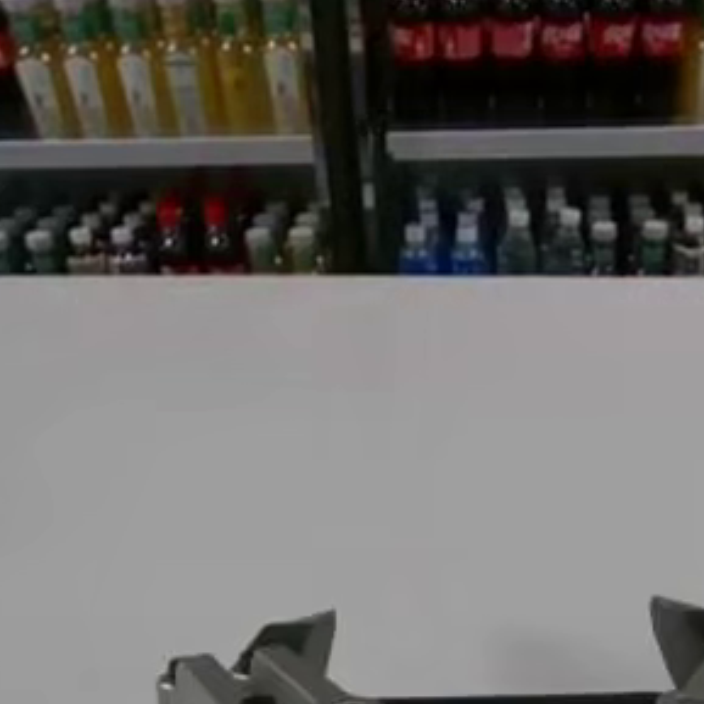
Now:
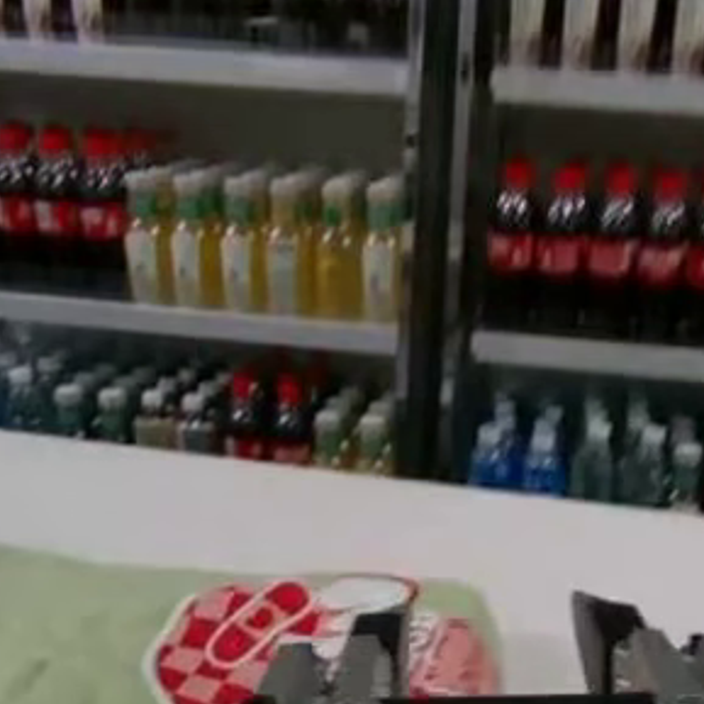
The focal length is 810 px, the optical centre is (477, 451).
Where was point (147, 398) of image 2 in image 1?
[75, 236]
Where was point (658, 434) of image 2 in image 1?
[576, 215]
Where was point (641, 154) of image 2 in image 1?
out of view
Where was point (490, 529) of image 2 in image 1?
[410, 306]
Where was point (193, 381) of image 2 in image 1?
[117, 214]
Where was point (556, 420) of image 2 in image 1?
[478, 211]
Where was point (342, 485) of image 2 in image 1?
[281, 286]
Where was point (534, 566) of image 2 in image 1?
[447, 330]
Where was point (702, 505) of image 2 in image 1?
[622, 279]
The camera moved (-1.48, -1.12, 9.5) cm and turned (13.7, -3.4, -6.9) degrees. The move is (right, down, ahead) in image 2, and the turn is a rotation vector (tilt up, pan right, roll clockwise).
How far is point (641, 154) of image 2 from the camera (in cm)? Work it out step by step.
In image 1: out of view, so can't triangulate
Estimated depth: about 134.7 cm
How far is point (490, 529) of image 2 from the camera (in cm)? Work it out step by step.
In image 1: (410, 306)
Lens distortion: small
Without the rotation = (410, 306) rotated by (-13.7, 3.4, 6.9) degrees = (465, 497)
Shift in y = 497 - 529 = -32 px
Pixels from centre = 497 - 451 = 46 px
Depth = (focal length * move down - pixels from centre * move ahead) / shift = (810 * (-1.12) - 46 * 9.5) / (-32) = (-907.2 - 437) / (-32) = -1344.2 / (-32) = 42.0 cm
